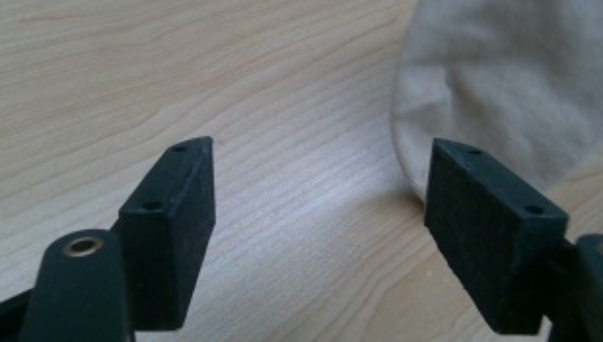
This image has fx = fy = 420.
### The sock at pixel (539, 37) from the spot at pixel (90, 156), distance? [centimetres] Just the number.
17.8

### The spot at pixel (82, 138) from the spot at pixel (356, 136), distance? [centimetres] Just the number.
12.2

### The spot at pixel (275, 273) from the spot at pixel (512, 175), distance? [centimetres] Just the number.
9.5

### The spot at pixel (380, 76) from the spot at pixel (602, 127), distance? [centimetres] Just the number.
10.3

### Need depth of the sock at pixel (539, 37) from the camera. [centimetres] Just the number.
15.0

